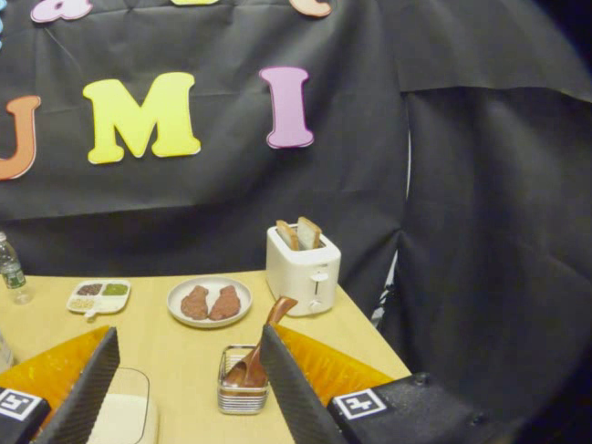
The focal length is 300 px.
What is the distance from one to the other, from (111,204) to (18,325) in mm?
495

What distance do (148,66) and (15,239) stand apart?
2.605 ft

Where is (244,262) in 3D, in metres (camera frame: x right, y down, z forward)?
(-0.171, 0.153, 0.973)

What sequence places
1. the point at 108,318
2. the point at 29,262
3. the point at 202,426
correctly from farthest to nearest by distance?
the point at 29,262, the point at 108,318, the point at 202,426

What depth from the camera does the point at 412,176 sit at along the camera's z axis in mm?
1011

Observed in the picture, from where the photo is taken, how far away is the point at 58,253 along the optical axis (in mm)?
707

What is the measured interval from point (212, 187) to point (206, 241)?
0.198 metres

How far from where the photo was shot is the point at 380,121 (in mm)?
970

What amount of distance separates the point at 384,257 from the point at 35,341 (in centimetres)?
115.9

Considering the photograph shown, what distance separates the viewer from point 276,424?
0.349 m

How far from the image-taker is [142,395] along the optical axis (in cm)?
35.2

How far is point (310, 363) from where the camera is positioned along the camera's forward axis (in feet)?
0.370

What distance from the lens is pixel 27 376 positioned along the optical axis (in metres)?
0.058

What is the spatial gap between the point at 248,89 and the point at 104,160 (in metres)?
0.513

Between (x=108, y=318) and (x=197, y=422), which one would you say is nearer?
(x=197, y=422)

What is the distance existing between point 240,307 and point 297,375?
576 millimetres

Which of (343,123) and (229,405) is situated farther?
(343,123)

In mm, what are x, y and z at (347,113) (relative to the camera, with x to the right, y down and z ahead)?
(204, -402, 937)

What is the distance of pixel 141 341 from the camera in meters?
0.488

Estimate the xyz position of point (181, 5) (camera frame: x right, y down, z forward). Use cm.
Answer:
(-27.8, -80.5, 66.1)

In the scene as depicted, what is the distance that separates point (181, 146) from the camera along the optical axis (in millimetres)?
803

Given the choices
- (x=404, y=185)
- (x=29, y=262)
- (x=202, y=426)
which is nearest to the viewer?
(x=202, y=426)

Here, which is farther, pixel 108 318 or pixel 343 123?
pixel 343 123
